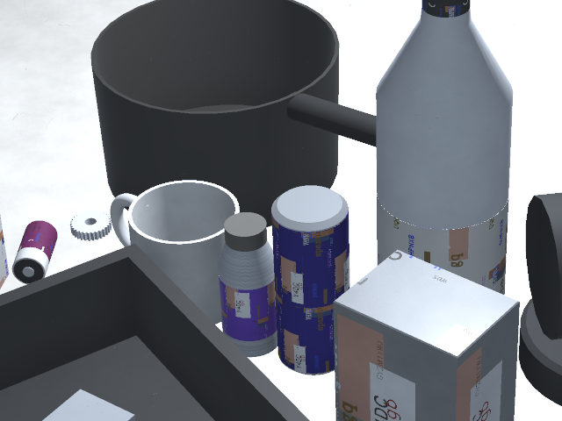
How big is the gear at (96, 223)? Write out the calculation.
Actual size ~ 3.2 cm
Edges: (71, 229), (111, 221)
Size in pixels = sqrt((111 - 71)**2 + (229 - 221)**2) = 41 px
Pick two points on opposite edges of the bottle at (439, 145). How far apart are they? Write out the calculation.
Actual size ~ 8.7 cm
Edges: (376, 143), (511, 148)
Size in pixels = sqrt((511 - 376)**2 + (148 - 143)**2) = 135 px
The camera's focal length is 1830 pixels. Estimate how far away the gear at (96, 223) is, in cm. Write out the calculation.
Depth = focal length * actual size / size in pixels = 1830 * 3.2 / 41 = 142.8 cm
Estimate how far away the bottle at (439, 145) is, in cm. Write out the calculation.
Depth = focal length * actual size / size in pixels = 1830 * 8.7 / 135 = 117.9 cm
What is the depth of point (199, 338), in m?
1.241
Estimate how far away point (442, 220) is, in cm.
118.1
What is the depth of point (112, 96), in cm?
142.4
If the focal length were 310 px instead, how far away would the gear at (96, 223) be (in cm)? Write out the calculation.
Depth = focal length * actual size / size in pixels = 310 * 3.2 / 41 = 24.2 cm
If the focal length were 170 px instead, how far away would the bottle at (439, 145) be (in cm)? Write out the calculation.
Depth = focal length * actual size / size in pixels = 170 * 8.7 / 135 = 11.0 cm
